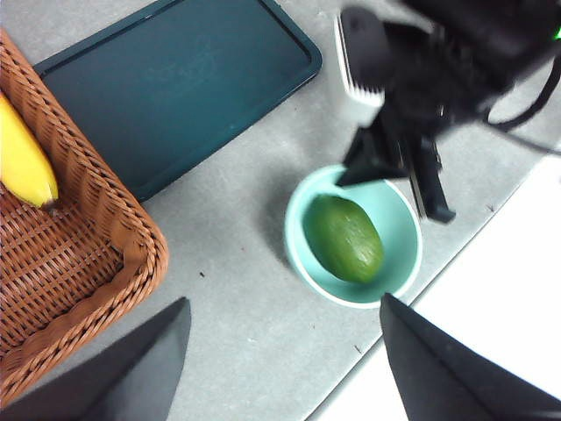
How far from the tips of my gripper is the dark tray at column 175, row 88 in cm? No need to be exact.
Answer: 34 centimetres
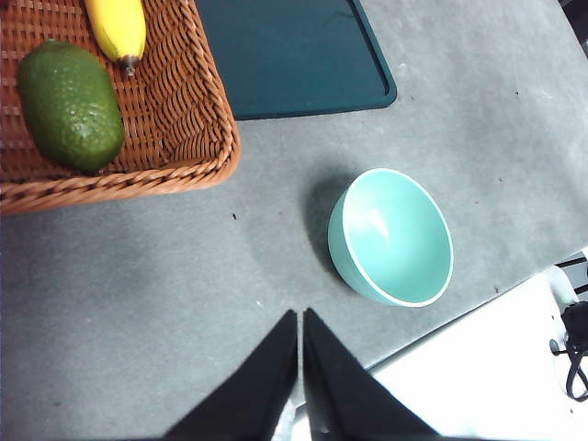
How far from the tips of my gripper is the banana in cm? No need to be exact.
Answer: 26 centimetres
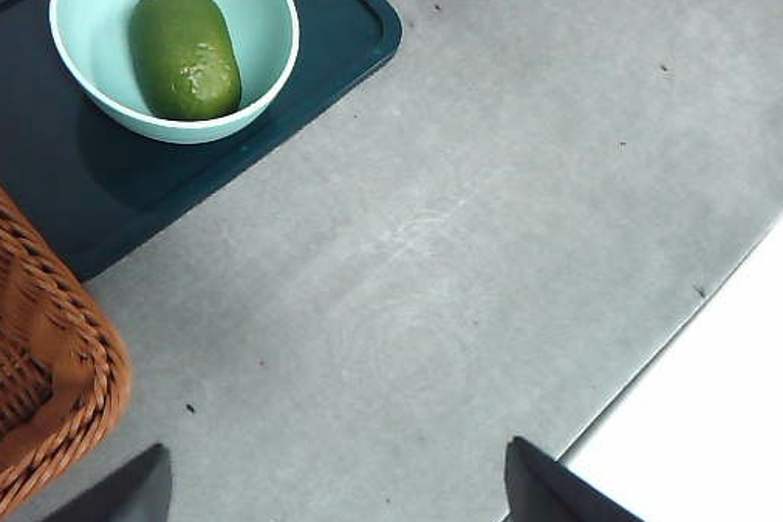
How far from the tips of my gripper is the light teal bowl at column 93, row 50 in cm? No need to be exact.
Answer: 33 centimetres
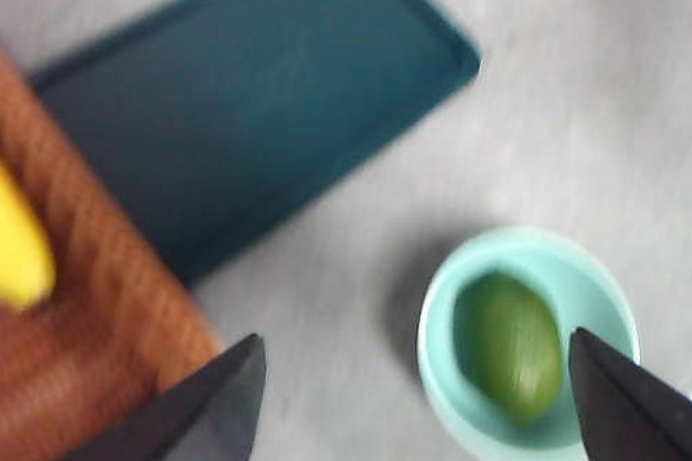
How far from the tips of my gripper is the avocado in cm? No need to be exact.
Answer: 24 centimetres
